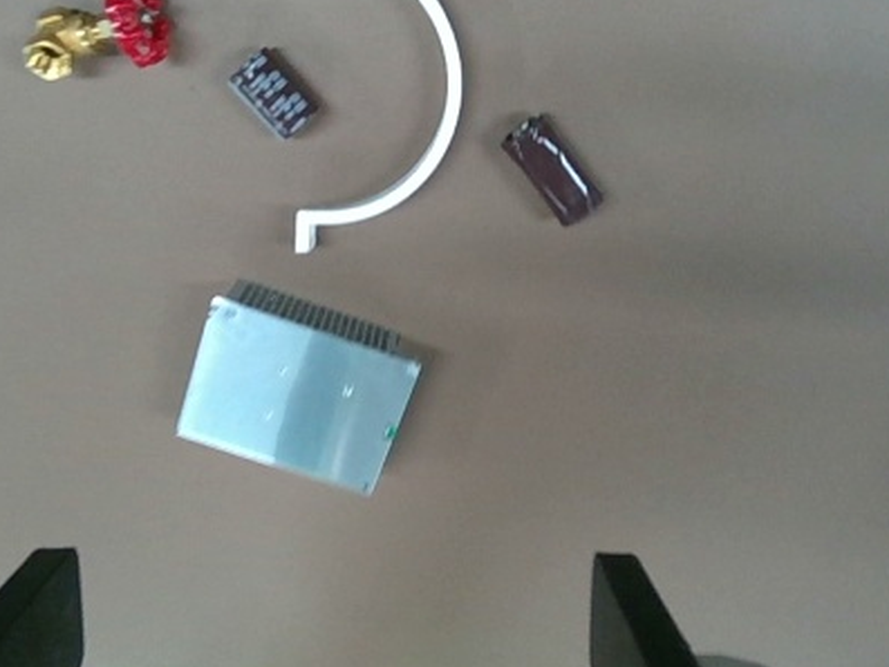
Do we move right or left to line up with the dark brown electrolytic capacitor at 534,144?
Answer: right
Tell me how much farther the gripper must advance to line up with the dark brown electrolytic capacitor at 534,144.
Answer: 13.5 in
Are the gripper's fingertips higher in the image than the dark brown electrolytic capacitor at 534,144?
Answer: no
